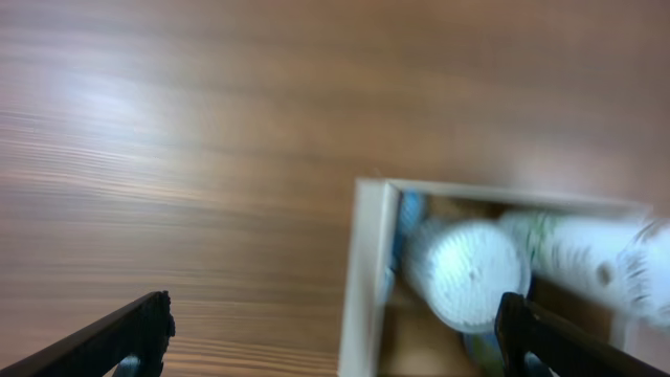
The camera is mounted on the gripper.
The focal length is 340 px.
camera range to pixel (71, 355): 6.1 centimetres
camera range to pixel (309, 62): 31.3 centimetres
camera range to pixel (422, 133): 32.6 centimetres
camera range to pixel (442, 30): 32.7 centimetres
